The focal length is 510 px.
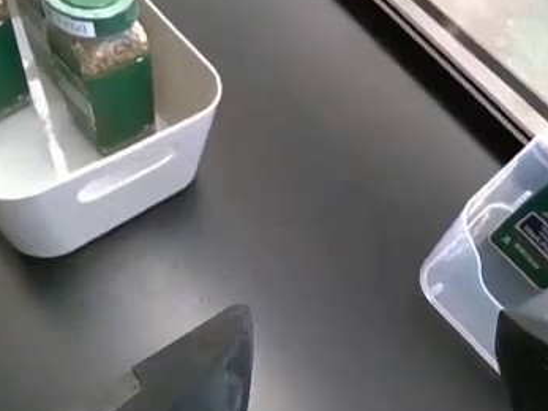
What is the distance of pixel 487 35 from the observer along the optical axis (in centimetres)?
195.1

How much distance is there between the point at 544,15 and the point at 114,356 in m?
2.369

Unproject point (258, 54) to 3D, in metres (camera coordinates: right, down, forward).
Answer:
(-0.012, -0.126, 0.441)

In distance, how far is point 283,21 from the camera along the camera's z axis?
0.471 m

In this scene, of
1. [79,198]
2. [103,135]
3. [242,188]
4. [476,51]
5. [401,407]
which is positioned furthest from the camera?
[476,51]

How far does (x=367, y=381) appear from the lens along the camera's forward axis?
1.015 ft

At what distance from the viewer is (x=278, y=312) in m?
0.324

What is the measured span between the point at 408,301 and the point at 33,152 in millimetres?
264

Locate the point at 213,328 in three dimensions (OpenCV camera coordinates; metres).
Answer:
(-0.011, 0.023, 0.094)

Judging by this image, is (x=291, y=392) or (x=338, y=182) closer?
(x=291, y=392)

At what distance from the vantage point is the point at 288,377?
0.993 ft

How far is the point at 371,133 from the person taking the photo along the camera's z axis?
42.0 centimetres

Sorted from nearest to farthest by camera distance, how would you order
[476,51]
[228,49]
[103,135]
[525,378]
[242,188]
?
[525,378] < [103,135] < [242,188] < [228,49] < [476,51]

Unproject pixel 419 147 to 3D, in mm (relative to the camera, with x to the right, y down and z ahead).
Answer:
(122, -48, 422)

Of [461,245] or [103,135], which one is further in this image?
[103,135]

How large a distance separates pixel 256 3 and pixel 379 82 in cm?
13.2

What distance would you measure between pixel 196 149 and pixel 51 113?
0.377 feet

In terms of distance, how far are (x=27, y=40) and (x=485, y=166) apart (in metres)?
0.364

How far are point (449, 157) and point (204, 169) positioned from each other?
20.4 cm

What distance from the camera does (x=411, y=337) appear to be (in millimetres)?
330

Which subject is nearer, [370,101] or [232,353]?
[232,353]

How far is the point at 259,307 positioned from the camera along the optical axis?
0.323 metres

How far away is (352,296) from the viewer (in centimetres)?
33.8
